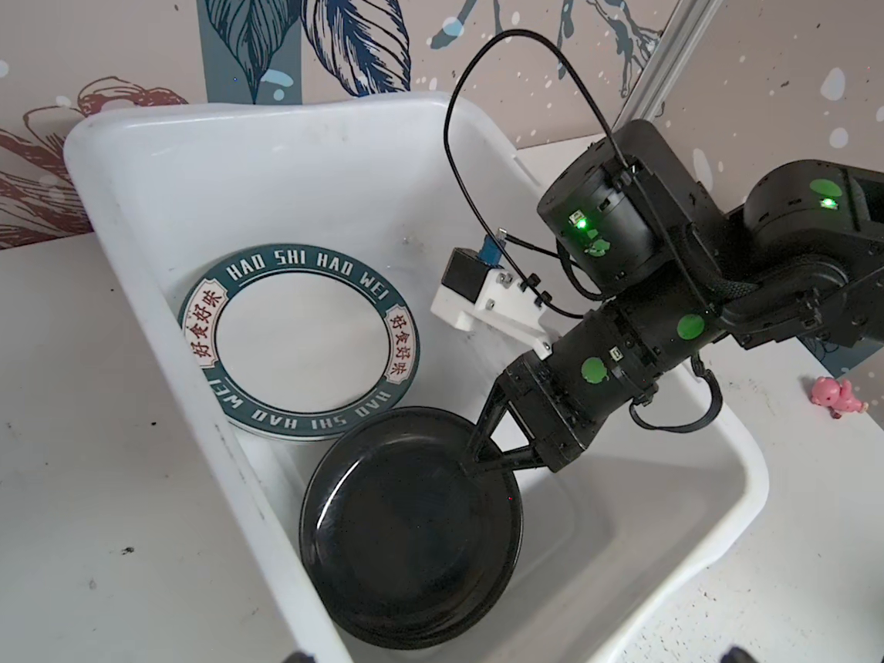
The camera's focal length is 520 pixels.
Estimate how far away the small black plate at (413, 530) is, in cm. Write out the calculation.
Real span ≈ 15.7 cm
Edges: (359, 426), (465, 630)
Span in pixels = sqrt((465 - 359)^2 + (630 - 426)^2) = 230 px
Depth = focal length * real span / span in pixels = 520 * 15.7 / 230 = 35.5 cm
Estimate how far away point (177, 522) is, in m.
0.353
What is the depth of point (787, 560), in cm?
53.3
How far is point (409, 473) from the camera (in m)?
0.396
